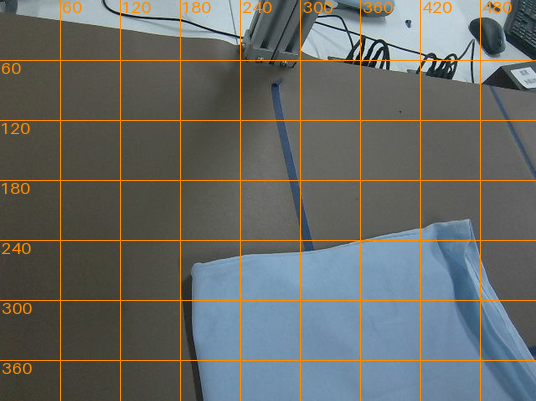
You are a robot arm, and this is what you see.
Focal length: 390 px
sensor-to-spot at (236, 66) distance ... 47 centimeters
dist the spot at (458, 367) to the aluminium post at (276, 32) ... 40 centimeters
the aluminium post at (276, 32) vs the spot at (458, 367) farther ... the aluminium post at (276, 32)
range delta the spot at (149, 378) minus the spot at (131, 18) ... -31 centimeters
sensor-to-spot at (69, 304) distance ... 30 centimeters
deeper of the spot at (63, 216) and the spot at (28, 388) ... the spot at (63, 216)
